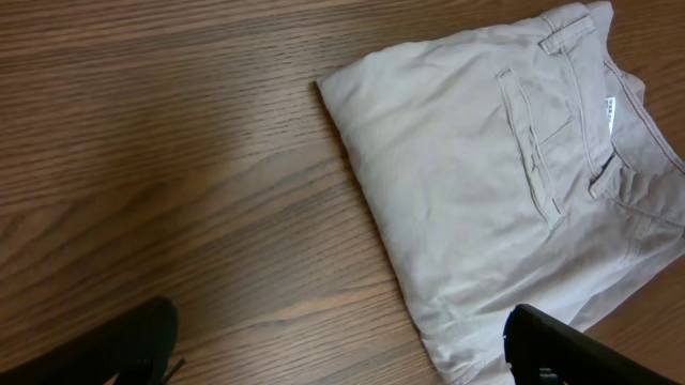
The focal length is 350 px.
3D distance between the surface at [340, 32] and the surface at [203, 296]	9 inches.
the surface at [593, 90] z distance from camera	13 inches.
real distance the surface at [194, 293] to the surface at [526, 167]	12 inches.
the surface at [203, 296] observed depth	10 inches.
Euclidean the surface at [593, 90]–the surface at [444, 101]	7 inches.
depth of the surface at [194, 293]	10 inches.
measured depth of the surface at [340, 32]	10 inches.
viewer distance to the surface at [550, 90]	13 inches.
